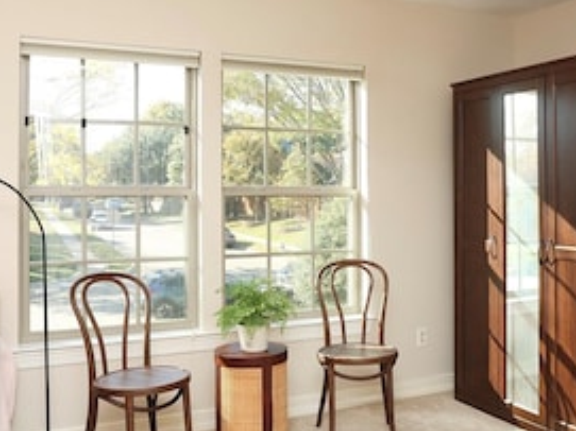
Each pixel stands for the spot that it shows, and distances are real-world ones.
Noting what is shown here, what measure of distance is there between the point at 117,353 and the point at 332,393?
1203 mm

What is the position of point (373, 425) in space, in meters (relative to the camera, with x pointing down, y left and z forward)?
(1.18, -0.49, 4.07)

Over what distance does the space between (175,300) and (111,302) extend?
34cm

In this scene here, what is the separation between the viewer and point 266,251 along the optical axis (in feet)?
14.4

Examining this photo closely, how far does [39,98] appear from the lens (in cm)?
394

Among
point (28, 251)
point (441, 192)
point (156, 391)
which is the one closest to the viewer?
point (156, 391)

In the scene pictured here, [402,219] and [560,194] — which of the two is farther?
[402,219]

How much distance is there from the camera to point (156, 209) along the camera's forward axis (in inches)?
164

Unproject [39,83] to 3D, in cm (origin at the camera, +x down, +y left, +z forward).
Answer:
(-70, 129, 393)

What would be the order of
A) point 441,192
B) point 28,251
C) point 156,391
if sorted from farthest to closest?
1. point 441,192
2. point 28,251
3. point 156,391

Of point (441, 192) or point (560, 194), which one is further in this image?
point (441, 192)

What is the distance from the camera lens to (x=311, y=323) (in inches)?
173

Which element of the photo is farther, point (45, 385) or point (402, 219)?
point (402, 219)

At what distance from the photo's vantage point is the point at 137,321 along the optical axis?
4.12 m

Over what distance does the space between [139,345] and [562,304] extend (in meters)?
2.27

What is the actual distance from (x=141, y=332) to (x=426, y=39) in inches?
100

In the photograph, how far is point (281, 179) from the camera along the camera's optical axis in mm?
4414

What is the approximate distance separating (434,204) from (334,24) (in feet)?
4.41

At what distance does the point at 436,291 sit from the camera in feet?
15.4

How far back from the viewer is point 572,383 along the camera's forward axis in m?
3.55

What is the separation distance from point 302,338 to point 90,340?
4.13ft

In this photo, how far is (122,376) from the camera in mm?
3481

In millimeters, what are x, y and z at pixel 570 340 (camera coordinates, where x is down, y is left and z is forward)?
(644, -1455, 3579)
